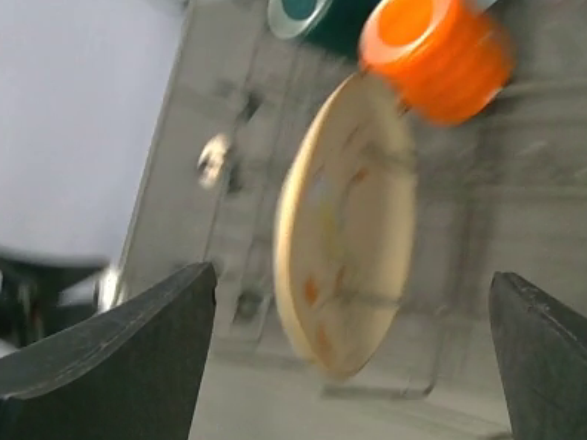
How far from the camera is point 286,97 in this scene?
2.269 feet

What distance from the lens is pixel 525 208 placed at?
1.455 ft

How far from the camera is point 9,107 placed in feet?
2.692

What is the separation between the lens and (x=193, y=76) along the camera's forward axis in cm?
84.7

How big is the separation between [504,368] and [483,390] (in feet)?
1.115

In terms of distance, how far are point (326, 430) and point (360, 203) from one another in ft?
0.771

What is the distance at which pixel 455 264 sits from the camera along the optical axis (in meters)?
0.478

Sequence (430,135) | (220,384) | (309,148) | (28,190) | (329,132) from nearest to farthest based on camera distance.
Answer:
(309,148), (329,132), (430,135), (220,384), (28,190)

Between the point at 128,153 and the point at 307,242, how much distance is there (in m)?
0.654

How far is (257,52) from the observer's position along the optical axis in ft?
2.474

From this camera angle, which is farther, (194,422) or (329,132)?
(194,422)

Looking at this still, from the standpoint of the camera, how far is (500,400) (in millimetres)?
427

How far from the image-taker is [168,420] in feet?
0.388

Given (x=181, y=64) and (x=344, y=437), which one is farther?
(x=181, y=64)

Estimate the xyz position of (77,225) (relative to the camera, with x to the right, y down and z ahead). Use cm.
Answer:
(-31.6, 0.8, 89.9)

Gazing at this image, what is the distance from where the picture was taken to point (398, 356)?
1.641 feet

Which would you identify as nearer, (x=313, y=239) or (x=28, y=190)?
(x=313, y=239)

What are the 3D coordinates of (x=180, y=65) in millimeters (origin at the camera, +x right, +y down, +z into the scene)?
(-166, -229, 881)

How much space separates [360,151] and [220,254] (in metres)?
0.336

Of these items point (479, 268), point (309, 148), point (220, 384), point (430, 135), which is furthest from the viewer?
point (220, 384)

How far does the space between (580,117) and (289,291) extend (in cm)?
27.0

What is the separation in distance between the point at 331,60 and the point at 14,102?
17.92 inches

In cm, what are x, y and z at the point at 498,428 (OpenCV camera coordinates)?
(15.4, 15.8, 42.3)
